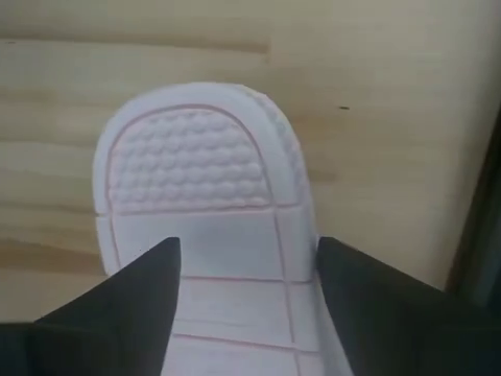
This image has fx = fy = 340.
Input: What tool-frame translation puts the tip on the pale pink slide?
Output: left by 1.9 centimeters, up by 1.7 centimeters, forward by 2.2 centimeters
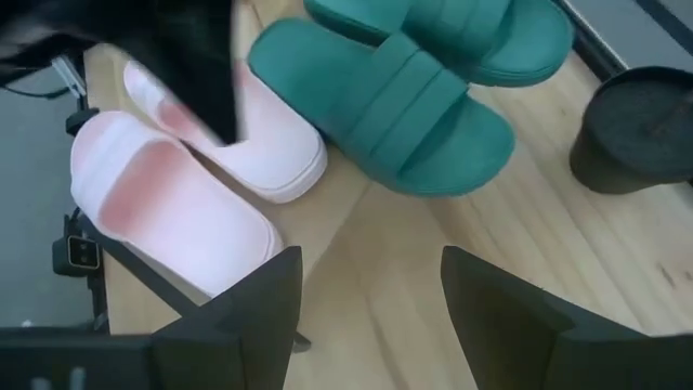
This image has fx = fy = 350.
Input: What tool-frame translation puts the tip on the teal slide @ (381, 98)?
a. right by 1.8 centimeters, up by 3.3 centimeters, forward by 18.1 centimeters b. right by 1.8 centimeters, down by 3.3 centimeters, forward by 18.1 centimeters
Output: a. right by 1.8 centimeters, up by 3.3 centimeters, forward by 18.1 centimeters
